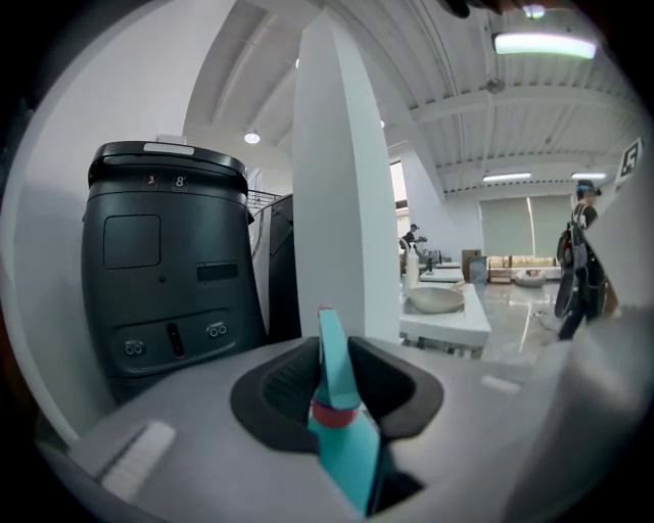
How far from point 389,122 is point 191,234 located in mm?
5695

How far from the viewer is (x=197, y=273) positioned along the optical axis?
13.22 inches

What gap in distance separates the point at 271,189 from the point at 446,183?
6404 millimetres

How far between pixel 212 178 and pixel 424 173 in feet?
20.224

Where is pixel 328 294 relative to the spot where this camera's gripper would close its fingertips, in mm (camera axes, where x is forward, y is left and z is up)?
(259, 12, -29)

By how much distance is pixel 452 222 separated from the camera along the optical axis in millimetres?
4164

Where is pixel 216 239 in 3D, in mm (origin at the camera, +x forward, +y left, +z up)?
(379, 324, 61)

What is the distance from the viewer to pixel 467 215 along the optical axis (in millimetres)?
3818

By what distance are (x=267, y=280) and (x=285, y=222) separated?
0.332m

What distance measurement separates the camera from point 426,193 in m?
4.543

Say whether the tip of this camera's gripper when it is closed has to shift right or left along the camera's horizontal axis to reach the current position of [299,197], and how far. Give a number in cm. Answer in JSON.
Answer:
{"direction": "left", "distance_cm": 9.7}

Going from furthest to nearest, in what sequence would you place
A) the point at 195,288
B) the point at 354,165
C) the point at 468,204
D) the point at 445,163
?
the point at 468,204, the point at 445,163, the point at 195,288, the point at 354,165

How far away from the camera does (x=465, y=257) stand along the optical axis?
3.936 metres

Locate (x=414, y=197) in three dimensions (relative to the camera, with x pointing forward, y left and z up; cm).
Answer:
(483.4, -297.6, 224.4)

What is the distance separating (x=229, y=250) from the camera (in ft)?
1.360

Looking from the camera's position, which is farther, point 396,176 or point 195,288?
point 396,176

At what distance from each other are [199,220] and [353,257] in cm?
41.7

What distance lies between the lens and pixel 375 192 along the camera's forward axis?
1.104 ft

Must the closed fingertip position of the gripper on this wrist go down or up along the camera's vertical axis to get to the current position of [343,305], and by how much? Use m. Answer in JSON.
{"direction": "down", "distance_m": 0.047}

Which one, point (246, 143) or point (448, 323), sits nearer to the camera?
point (448, 323)

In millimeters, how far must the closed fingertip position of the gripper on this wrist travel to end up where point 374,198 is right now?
311

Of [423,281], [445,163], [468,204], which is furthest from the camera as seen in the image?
[468,204]

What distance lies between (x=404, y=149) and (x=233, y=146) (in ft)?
20.311

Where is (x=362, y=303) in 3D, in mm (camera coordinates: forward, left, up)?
(299, -64, -86)

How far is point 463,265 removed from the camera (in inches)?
156.64

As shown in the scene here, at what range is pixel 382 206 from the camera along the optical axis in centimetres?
36.1

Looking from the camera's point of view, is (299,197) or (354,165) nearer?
(354,165)
